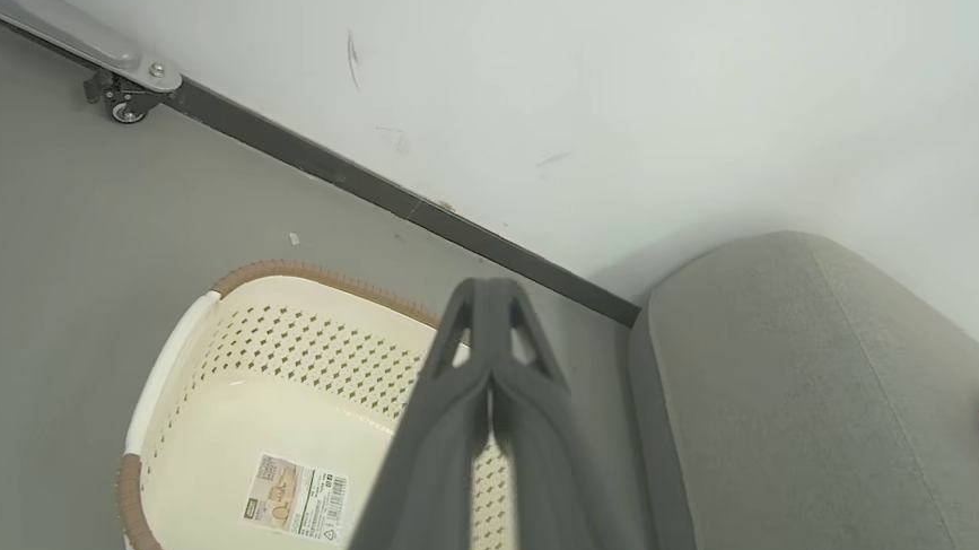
The distance from the camera to the grey seat comes out to 439 millimeters.
The z-distance from the camera to the basket is 480 millimeters.
The longest side of the rectangular paper sticker is approximately 77 millimeters.
